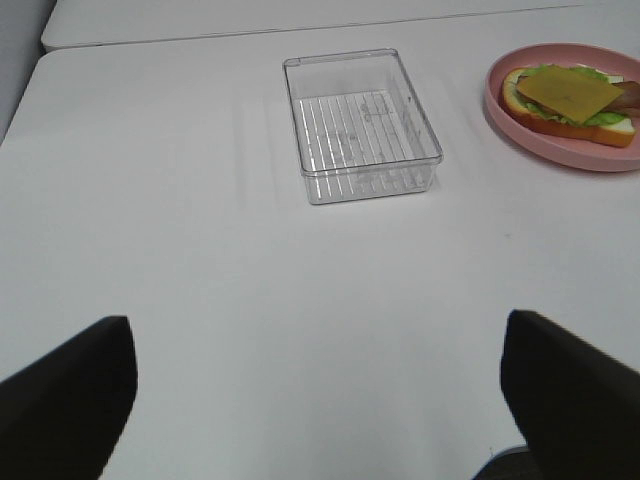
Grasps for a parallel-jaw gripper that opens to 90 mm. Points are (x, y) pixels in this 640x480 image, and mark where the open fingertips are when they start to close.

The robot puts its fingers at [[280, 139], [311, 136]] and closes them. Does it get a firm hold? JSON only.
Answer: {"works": true}

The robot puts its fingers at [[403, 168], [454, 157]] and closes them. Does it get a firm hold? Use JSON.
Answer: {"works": false, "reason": "off_balance"}

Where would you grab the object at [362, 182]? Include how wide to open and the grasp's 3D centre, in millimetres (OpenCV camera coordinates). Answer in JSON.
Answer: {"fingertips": [[385, 112], [438, 123]], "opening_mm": 58, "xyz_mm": [100, -107, 529]}

